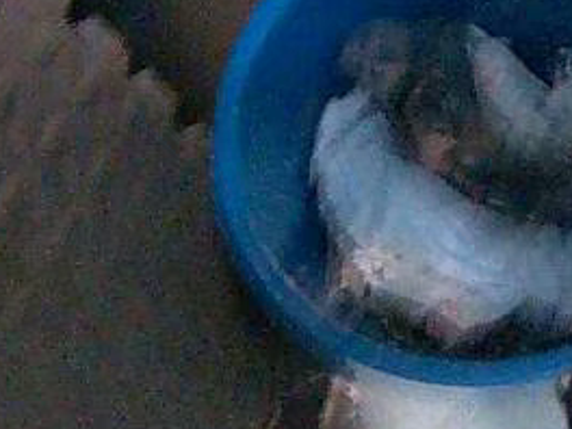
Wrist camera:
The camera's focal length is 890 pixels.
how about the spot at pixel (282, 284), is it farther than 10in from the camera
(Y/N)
Y

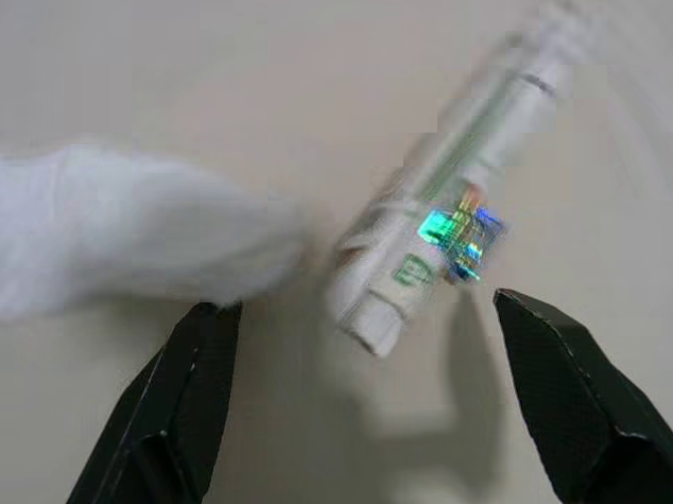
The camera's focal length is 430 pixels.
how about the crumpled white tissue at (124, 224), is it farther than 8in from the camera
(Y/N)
N

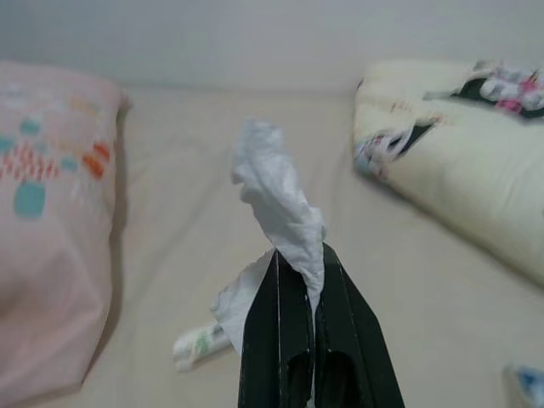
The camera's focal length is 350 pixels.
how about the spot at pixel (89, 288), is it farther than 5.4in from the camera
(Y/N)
Y

